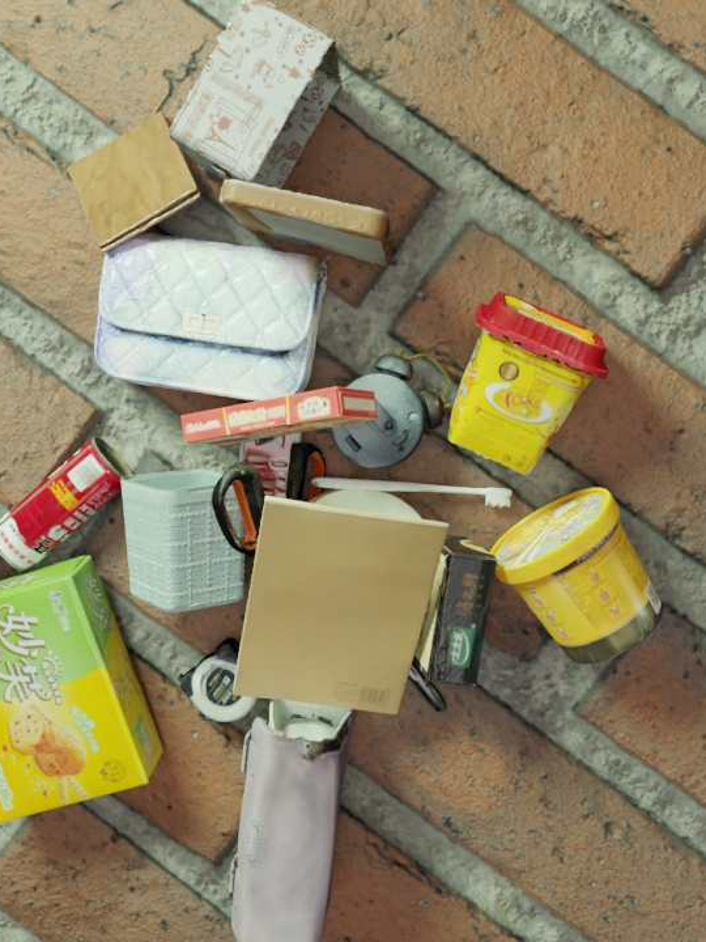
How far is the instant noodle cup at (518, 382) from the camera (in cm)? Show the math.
Edge pixels: (552, 313), (488, 459)
Actual span: about 13.6 cm
Apparent span = sqrt((552 - 488)^2 + (459 - 313)^2) = 159 px
Focal length: about 1200 px
Depth = focal length * actual span / apparent span = 1200 * 13.6 / 159 = 102.6 cm
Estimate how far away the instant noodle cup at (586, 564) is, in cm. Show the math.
Edge pixels: (539, 507), (614, 657)
Actual span: about 14.4 cm
Apparent span = sqrt((614 - 539)^2 + (657 - 507)^2) = 168 px
Depth = focal length * actual span / apparent span = 1200 * 14.4 / 168 = 102.9 cm
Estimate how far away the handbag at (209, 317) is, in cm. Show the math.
Edge pixels: (98, 301), (317, 332)
Actual span: about 19.4 cm
Apparent span = sqrt((317 - 98)^2 + (332 - 301)^2) = 221 px
Depth = focal length * actual span / apparent span = 1200 * 19.4 / 221 = 105.3 cm
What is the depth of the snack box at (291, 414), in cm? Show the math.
Edge pixels: (182, 434), (376, 399)
Actual span: about 16.7 cm
Apparent span = sqrt((376 - 182)^2 + (434 - 399)^2) = 197 px
Depth = focal length * actual span / apparent span = 1200 * 16.7 / 197 = 101.7 cm
